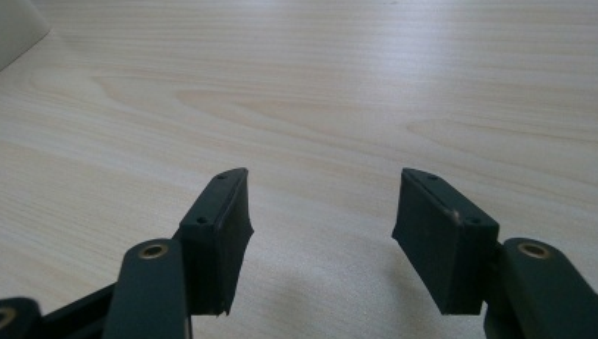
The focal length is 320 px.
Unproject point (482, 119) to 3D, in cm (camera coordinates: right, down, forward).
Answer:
(8.9, -2.4, 15.5)

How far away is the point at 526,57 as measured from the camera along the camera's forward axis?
6.84 inches

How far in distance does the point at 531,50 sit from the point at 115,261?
240 millimetres

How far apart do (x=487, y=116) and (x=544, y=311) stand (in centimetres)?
12.7

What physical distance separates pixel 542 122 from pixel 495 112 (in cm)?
2.0

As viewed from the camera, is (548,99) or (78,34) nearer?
(548,99)

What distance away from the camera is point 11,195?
0.597 ft

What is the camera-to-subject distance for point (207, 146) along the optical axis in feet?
0.583

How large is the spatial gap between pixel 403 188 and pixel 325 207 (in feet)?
0.164

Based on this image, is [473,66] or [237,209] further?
[473,66]

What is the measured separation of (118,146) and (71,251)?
0.067 meters

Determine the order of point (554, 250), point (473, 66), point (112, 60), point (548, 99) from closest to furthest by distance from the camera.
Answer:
point (554, 250) → point (548, 99) → point (473, 66) → point (112, 60)

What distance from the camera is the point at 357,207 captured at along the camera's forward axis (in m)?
0.139

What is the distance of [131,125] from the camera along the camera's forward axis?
0.656ft

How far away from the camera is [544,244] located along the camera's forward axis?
68mm

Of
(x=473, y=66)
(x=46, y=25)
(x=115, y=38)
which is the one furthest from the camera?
(x=46, y=25)

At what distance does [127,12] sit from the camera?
301 millimetres

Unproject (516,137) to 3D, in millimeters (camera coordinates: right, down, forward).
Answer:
(100, -15, 147)

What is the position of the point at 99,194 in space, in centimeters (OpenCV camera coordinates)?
(-10.8, 1.4, 17.0)

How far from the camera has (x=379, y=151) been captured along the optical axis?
15.5 centimetres

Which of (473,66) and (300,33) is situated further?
(300,33)

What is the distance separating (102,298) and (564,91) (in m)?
0.203

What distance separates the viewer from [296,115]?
179mm
